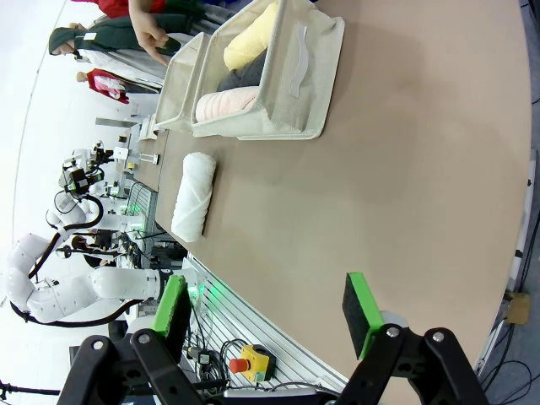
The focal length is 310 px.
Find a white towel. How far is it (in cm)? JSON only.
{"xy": [195, 197], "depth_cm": 70.9}
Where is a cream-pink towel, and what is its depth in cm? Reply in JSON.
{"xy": [226, 103], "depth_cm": 49.7}
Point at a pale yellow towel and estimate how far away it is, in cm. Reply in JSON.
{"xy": [249, 43], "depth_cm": 49.1}
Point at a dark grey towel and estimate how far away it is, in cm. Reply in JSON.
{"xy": [237, 80], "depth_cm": 53.5}
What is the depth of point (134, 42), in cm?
165.0
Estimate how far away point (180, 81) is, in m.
0.833
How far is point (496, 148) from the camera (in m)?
0.242
